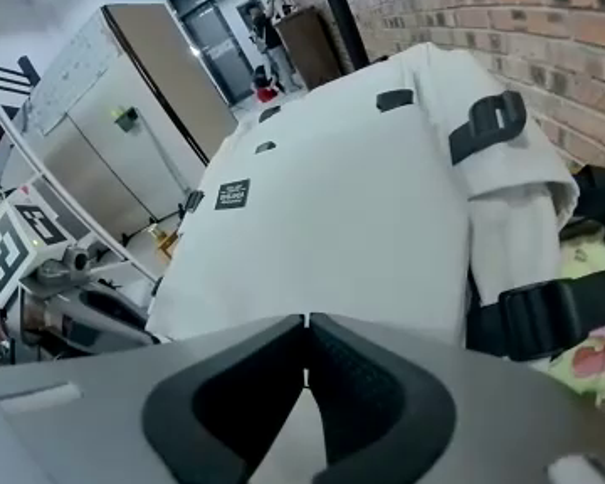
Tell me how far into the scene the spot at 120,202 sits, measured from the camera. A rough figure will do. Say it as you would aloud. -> Two hundred twenty-four centimetres.
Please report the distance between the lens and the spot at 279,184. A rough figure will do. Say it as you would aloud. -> Nineteen centimetres.
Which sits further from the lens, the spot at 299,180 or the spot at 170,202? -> The spot at 170,202.
